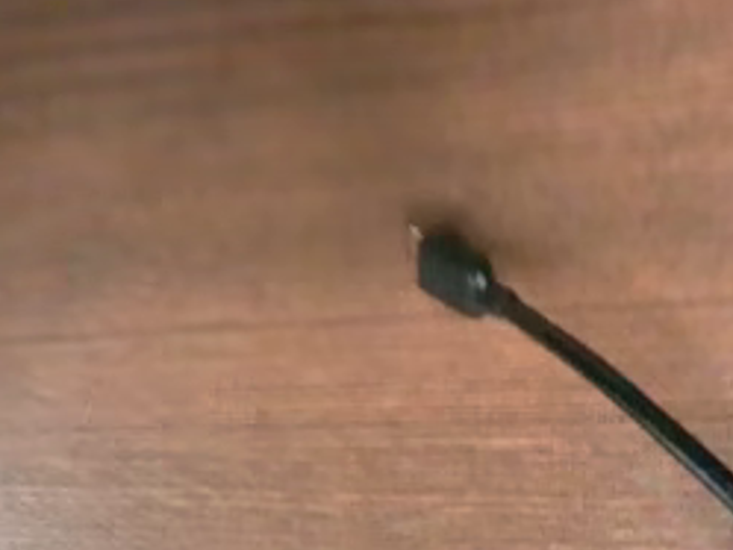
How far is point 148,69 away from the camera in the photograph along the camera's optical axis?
0.871 feet

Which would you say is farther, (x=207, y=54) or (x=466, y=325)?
(x=207, y=54)

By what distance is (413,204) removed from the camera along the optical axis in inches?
9.46

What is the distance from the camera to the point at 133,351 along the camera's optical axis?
268mm

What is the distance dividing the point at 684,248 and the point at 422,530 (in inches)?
3.77

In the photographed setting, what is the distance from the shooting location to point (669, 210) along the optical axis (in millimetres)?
220

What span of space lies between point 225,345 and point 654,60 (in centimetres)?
13.1

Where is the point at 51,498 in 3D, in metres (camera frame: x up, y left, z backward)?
(-0.065, 0.090, -0.277)

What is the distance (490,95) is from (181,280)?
96 millimetres

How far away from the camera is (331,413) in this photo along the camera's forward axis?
9.77 inches

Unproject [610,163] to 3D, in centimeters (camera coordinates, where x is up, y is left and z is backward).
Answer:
(2.6, -5.8, -22.4)

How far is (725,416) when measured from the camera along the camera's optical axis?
216 mm

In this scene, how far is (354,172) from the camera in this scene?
245 millimetres

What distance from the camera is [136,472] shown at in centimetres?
26.8

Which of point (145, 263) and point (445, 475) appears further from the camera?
point (145, 263)

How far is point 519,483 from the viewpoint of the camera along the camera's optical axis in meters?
0.232

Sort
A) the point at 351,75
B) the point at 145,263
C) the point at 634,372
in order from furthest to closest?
the point at 145,263, the point at 351,75, the point at 634,372

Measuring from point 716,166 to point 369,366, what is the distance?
0.097 metres

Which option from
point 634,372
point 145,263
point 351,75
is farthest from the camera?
point 145,263

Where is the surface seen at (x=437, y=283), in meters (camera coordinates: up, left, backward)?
(-0.002, -0.018, -0.230)

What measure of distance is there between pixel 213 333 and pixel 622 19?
0.131 meters

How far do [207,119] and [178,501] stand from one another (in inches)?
4.09

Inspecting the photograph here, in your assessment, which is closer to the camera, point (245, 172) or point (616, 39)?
point (616, 39)
